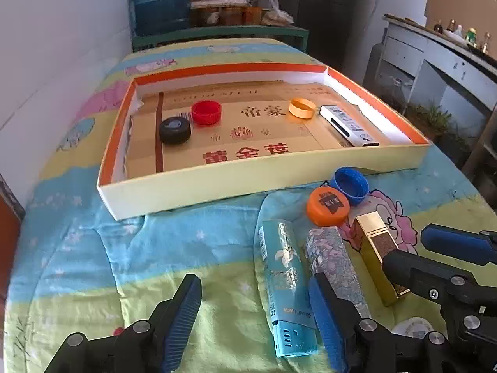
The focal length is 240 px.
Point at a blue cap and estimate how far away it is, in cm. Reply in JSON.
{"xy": [351, 184], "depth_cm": 18.2}
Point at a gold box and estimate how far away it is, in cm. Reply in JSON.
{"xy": [377, 252], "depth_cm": 13.3}
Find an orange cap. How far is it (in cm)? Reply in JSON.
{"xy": [327, 206], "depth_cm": 15.8}
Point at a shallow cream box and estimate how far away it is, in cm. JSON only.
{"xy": [262, 180], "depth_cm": 16.6}
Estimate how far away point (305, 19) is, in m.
1.508
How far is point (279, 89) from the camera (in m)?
0.304
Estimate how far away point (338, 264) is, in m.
0.124
